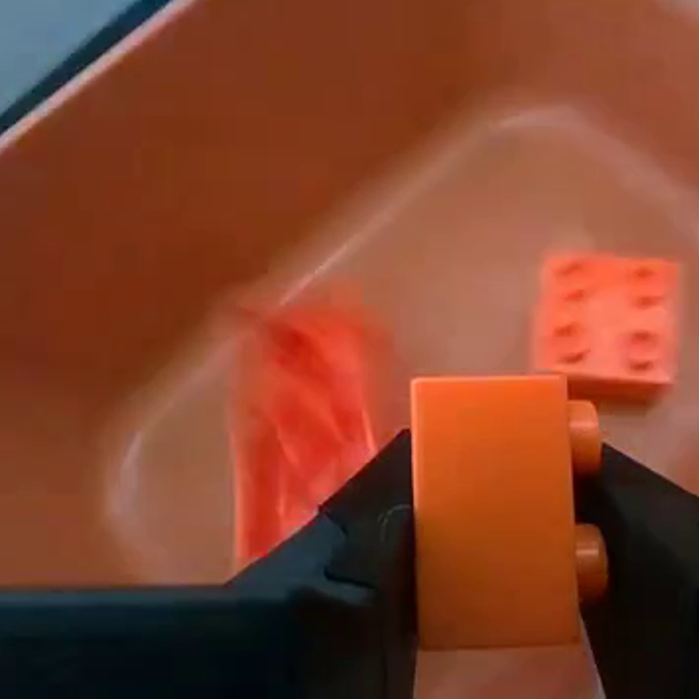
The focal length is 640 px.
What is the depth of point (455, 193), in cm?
19.4
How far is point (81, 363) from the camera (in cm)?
16.6
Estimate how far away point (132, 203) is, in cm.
14.6
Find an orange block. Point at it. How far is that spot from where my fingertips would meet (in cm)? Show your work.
Where the fingertips would meet: pixel (490, 462), depth ≈ 11.0 cm
Orange block: pixel (607, 314), depth ≈ 15.3 cm
Forward = object depth − fingertip depth = 15.3 − 11.0 = 4.3 cm
Right of the fingertips ≈ 3.2 cm
Down from the fingertips ≈ -2.8 cm
Total distance = √(forward² + right² + down²) = √(4.3² + 3.2² + (-2.8)²) = 6.0 cm
